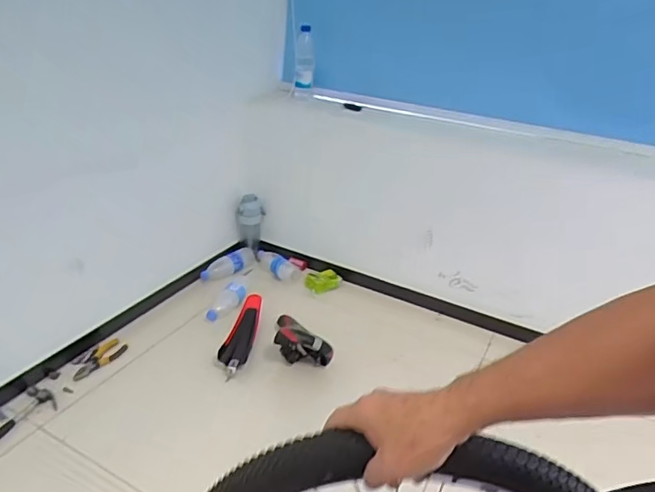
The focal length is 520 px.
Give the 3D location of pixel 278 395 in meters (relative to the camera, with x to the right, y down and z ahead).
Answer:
(-0.124, 0.381, 1.323)

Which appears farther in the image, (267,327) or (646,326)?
(267,327)

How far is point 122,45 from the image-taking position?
4.200ft

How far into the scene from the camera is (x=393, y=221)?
5.256 feet

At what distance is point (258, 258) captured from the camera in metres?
1.734

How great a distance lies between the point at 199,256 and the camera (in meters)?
1.715

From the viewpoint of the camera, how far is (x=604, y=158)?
123.7cm

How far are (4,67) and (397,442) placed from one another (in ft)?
4.006

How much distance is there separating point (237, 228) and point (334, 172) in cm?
38.8

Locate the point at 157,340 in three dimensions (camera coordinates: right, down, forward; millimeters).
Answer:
(-452, 251, 1379)

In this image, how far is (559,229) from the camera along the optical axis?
141.0 centimetres

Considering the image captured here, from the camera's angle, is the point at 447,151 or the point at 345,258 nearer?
the point at 447,151

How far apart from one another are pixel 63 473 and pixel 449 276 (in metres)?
1.118

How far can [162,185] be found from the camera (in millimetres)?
1535

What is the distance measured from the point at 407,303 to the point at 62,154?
1067 mm

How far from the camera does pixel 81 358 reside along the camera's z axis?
129.6cm

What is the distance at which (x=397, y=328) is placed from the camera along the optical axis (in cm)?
154.4

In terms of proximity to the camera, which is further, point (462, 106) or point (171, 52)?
point (462, 106)

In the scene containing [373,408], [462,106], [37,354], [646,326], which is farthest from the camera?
[462,106]

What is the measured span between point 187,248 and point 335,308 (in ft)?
1.714

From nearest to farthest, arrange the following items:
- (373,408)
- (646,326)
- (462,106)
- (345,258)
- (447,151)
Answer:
(646,326)
(373,408)
(447,151)
(345,258)
(462,106)

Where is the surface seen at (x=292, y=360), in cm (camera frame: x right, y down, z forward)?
(-9.1, 30.3, 137.3)

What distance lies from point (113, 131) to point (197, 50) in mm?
310
